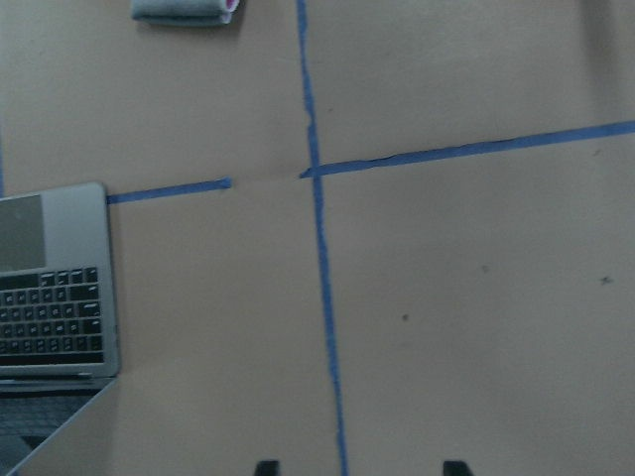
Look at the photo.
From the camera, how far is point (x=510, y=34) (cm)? Its depth is about 40.2 cm.
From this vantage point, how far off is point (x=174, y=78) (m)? That's 0.492 m.
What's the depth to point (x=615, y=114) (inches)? Maybe 14.8 in.
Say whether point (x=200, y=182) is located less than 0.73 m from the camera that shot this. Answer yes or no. Yes
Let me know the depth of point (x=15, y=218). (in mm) Maybe 533 mm.
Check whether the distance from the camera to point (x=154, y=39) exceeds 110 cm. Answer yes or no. No
